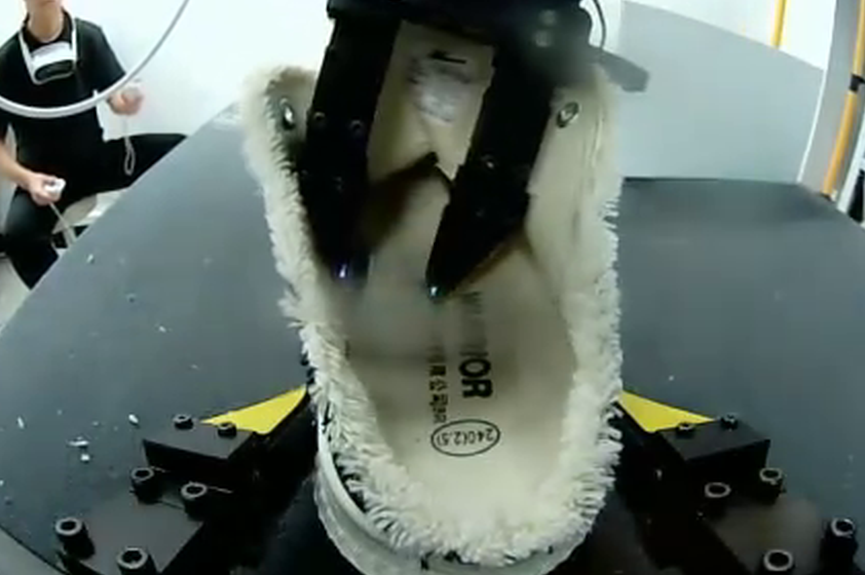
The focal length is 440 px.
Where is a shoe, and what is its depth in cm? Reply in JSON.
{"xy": [465, 434], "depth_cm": 10.3}
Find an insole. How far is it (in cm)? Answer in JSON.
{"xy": [465, 374], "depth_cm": 12.3}
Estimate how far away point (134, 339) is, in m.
0.14
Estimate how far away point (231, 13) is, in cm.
121.5
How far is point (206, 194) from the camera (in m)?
0.27
